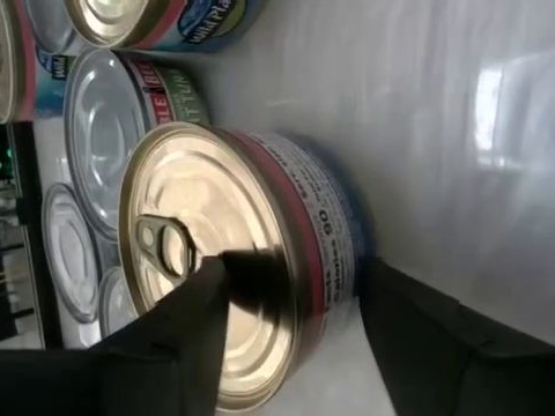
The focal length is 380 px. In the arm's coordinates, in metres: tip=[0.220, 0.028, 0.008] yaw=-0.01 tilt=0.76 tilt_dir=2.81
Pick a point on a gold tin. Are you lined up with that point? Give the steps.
Gold tin: pixel (234, 244)
Where the gripper would land if lowered straight down: (293, 276)
Gap right in the picture ≈ -0.003 m
Gap up in the picture ≈ 0.013 m
Picture right, in the arm's axes = (cos(yaw), sin(yaw)) = (cos(-0.01), sin(-0.01)) = (1.000, -0.010)
Picture up, in the arm's axes = (-sin(yaw), cos(yaw)) = (0.010, 1.000)
Move = gap right × picture right + gap up × picture up = -0.003 × (1.000, -0.010) + 0.013 × (0.010, 1.000) = (-0.003, 0.013) m
New position = tip + move = (0.220, 0.028) + (-0.003, 0.013) = (0.217, 0.041) m
Distance to move = √((-0.003)² + 0.013²) = 0.013 m
Lined up (within 0.02 m)? 0.013 < 0.02, so yes
